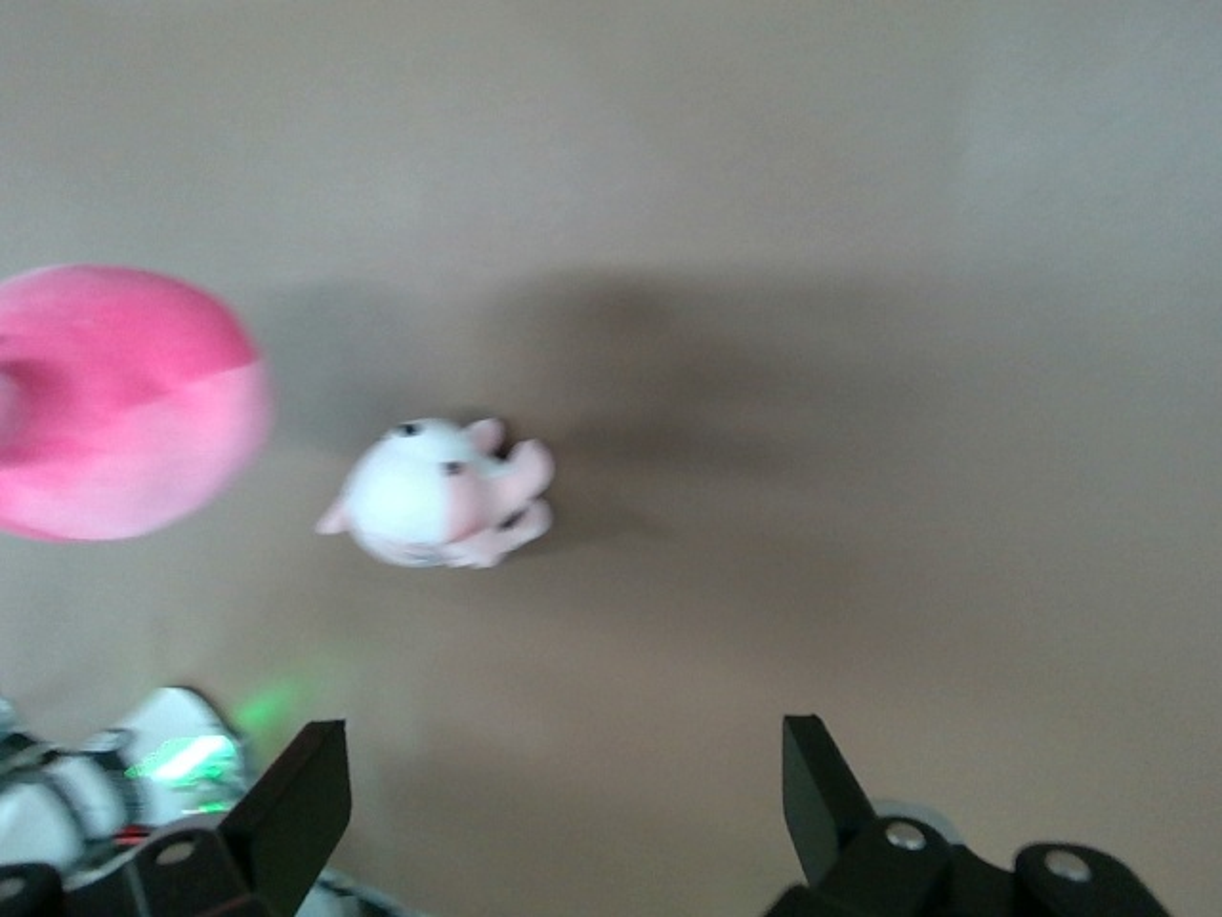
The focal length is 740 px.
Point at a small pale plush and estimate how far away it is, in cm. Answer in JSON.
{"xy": [430, 497], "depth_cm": 53.7}
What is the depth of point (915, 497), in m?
0.523
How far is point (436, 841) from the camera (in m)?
0.911
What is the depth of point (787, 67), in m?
0.478
